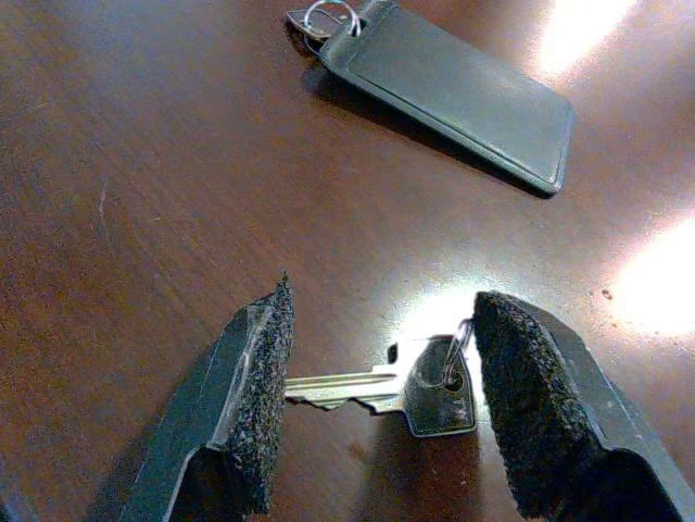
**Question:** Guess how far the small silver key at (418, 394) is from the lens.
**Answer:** 116 mm

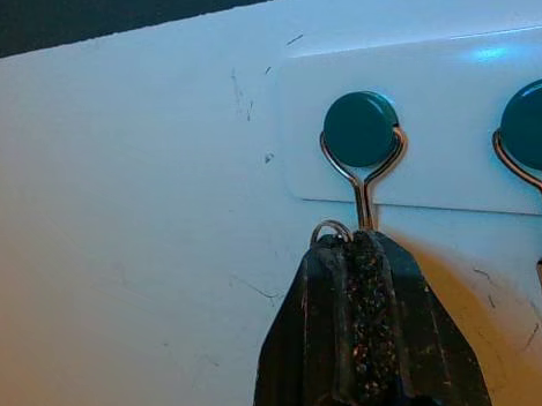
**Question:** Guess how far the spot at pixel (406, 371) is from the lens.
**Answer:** 66 mm

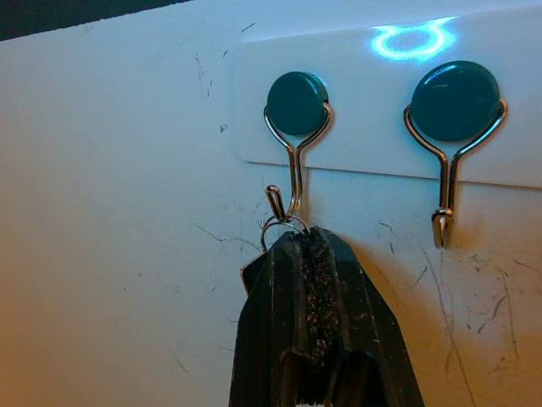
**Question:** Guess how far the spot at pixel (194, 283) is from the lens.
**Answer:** 159 mm

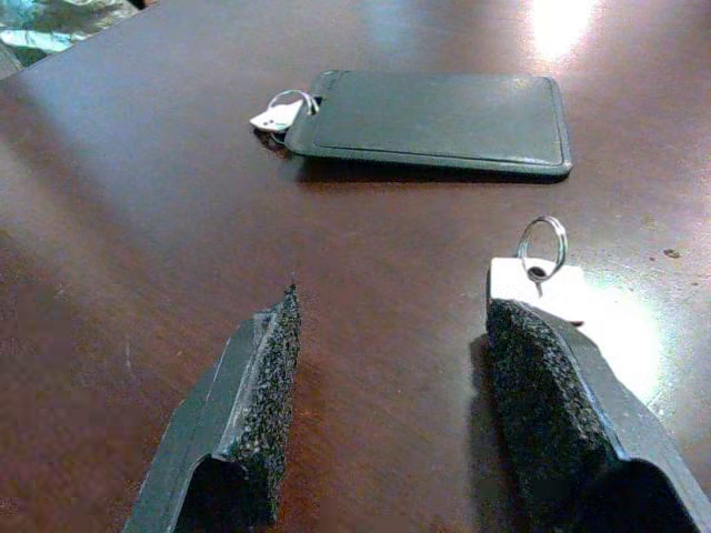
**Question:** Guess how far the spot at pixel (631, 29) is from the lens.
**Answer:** 242 mm

